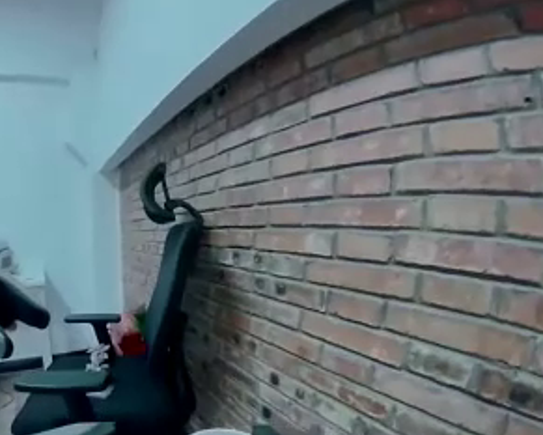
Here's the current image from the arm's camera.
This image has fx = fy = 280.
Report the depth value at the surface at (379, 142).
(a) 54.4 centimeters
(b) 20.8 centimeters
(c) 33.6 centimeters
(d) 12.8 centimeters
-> a
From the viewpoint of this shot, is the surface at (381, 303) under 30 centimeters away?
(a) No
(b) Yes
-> a
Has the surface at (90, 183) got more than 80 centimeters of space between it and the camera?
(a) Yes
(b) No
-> a
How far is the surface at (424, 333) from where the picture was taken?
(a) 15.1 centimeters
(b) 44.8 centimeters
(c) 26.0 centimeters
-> b
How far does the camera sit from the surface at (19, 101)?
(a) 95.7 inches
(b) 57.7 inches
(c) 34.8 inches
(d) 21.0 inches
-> b
